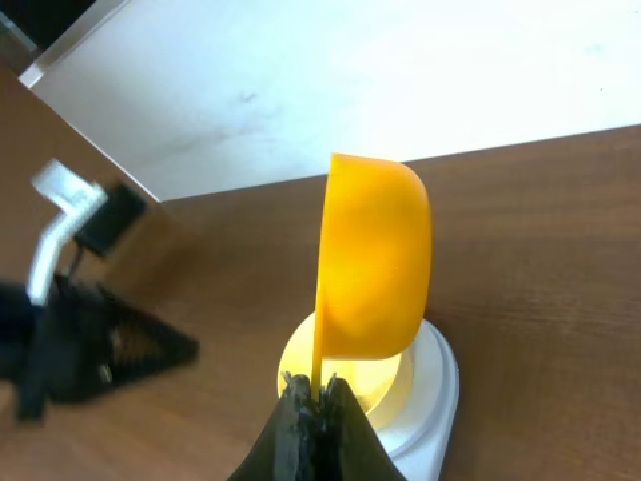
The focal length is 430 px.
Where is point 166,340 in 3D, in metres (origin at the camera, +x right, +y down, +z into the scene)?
(-0.103, 0.067, 0.290)

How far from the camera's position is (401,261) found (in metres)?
0.102

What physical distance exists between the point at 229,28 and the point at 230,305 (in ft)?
1.253

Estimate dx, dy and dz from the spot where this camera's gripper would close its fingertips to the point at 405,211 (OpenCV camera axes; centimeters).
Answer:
(2.0, -4.2, 1.0)

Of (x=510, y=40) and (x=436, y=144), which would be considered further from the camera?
(x=436, y=144)

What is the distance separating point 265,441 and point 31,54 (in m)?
1.131

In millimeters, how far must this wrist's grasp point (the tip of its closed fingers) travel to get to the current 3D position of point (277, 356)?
442

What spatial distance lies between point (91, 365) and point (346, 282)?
0.701ft

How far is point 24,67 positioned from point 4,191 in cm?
27.2

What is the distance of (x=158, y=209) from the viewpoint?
3.511ft

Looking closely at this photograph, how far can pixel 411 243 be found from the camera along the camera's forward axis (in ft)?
0.338

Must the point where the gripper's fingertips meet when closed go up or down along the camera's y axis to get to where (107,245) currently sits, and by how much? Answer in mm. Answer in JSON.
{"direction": "up", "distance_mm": 32}

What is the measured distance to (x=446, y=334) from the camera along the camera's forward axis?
0.414m

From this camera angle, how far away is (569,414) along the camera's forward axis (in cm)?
31.5

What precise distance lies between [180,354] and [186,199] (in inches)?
30.06

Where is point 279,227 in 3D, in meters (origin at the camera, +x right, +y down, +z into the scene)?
(-0.066, -0.020, 0.703)

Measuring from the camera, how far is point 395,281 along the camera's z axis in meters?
0.101

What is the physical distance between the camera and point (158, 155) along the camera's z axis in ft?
3.001

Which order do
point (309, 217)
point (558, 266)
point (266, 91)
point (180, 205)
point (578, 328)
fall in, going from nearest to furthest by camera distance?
point (578, 328) < point (558, 266) < point (266, 91) < point (309, 217) < point (180, 205)

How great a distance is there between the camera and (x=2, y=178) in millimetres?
860

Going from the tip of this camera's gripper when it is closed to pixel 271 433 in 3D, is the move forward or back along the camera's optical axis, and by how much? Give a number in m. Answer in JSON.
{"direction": "back", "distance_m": 0.027}

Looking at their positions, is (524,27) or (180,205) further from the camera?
(180,205)

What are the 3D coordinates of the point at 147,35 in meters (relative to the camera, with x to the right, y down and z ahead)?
(-0.258, -0.306, 0.645)

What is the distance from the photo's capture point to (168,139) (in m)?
0.848

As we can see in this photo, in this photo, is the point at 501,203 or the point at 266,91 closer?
the point at 501,203

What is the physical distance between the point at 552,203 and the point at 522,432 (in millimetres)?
234

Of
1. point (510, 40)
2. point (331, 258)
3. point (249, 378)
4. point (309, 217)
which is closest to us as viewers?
point (331, 258)
